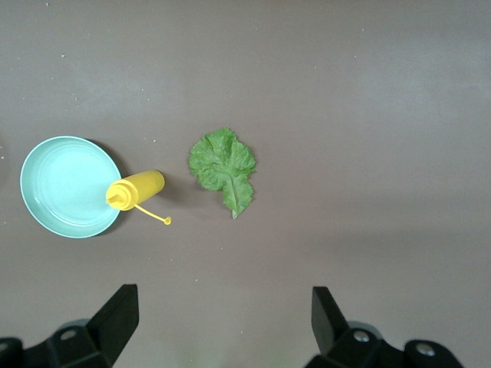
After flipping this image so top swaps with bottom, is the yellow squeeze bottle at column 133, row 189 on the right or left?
left
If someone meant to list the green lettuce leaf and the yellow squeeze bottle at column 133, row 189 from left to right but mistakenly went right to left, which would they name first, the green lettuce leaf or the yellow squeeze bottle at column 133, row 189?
the green lettuce leaf
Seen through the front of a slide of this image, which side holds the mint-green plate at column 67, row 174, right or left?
left
